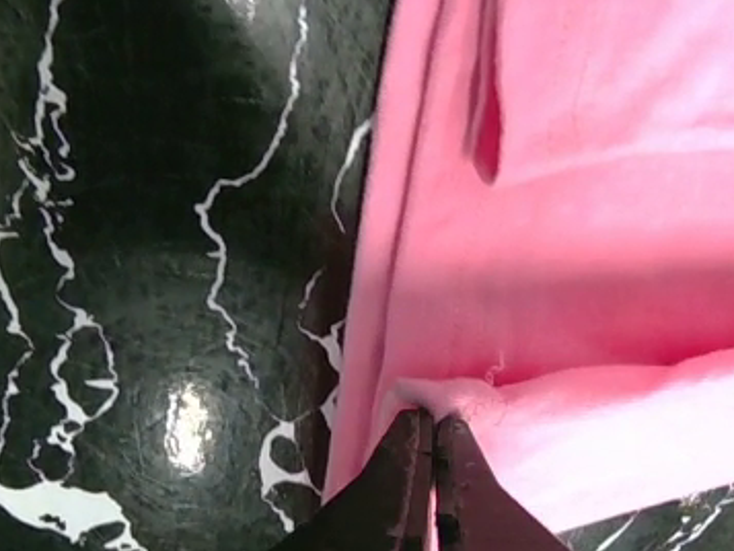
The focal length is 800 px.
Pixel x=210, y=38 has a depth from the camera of 13 cm.
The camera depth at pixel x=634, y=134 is 16 cm.
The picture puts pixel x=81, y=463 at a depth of 17 cm.
